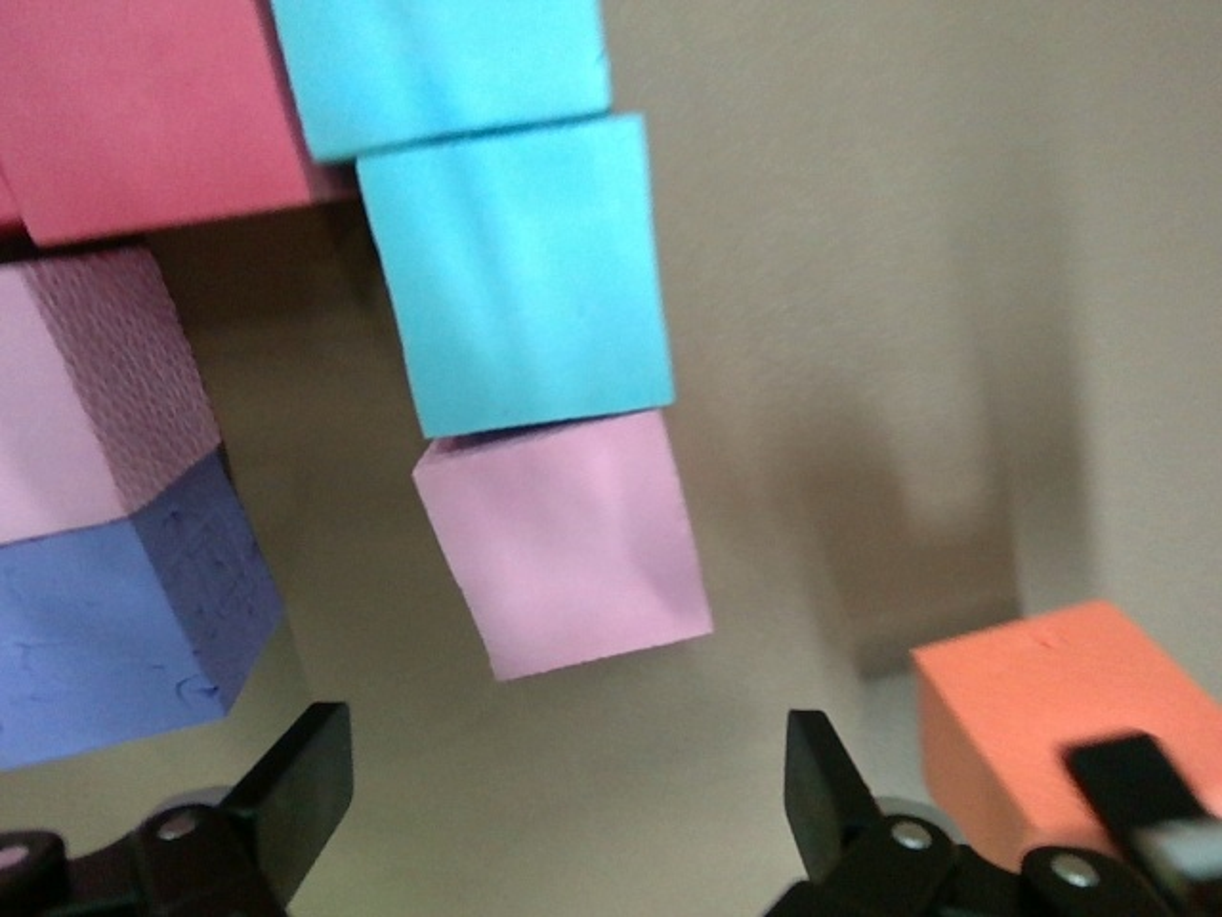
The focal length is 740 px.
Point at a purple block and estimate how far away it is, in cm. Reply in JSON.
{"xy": [117, 612], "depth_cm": 18.3}
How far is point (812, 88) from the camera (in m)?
0.196
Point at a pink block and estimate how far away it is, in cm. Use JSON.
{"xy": [564, 547], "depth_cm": 17.9}
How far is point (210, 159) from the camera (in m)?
0.146
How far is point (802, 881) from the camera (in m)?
0.087
